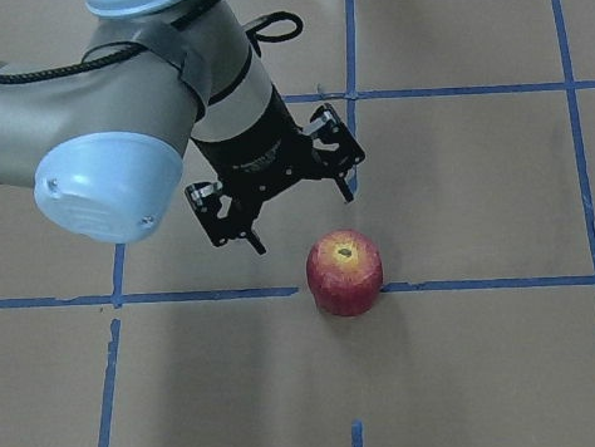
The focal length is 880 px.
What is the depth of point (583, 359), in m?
0.839
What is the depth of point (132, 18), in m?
0.520
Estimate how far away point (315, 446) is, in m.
0.822
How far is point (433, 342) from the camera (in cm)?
85.8
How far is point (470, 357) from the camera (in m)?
0.847
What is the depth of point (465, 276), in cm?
88.0
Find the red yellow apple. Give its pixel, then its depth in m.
(344, 266), 0.830 m
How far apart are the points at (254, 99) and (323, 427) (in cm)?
33.7
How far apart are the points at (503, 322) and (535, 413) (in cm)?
9.5
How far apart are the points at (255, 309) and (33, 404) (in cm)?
23.5
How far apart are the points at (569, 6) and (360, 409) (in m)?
0.547
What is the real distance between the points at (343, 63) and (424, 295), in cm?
30.5
